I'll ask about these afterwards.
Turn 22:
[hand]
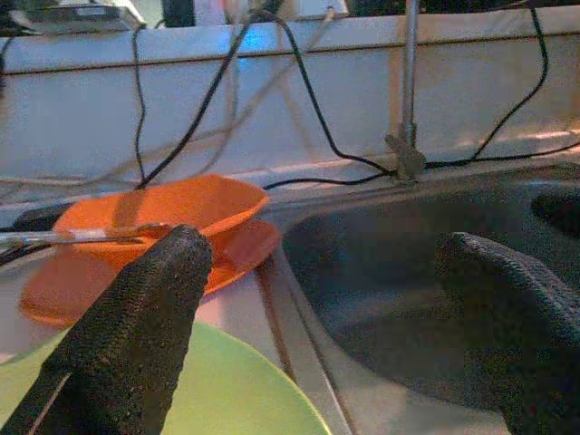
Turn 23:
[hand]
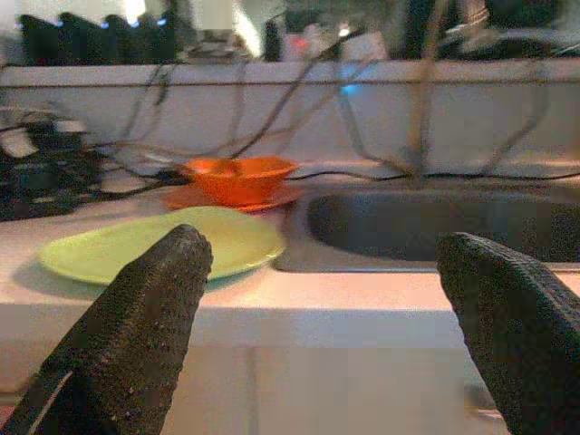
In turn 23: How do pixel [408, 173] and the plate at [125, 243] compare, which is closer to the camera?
The plate at [125, 243]
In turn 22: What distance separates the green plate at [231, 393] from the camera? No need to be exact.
About 189 mm
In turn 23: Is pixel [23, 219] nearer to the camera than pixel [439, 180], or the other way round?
Pixel [23, 219]
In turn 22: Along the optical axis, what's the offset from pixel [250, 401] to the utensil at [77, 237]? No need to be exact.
About 79 mm
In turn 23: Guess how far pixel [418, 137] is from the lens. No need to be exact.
About 726 mm
